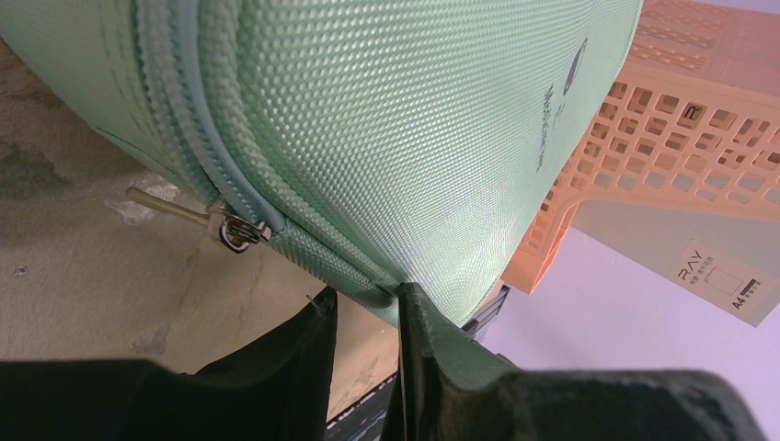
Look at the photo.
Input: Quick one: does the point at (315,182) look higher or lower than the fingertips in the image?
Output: higher
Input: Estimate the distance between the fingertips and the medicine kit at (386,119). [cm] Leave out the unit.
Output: 7.2
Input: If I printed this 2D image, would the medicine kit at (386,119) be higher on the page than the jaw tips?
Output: yes
